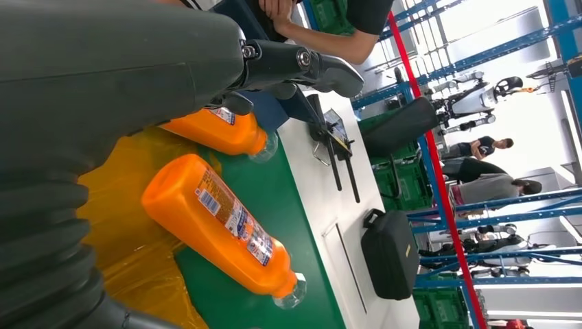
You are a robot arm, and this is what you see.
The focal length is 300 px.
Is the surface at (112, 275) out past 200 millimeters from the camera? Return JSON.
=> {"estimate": true}
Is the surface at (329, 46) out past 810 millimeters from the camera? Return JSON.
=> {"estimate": true}
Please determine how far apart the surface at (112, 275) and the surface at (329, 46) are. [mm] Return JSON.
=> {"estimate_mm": 942}
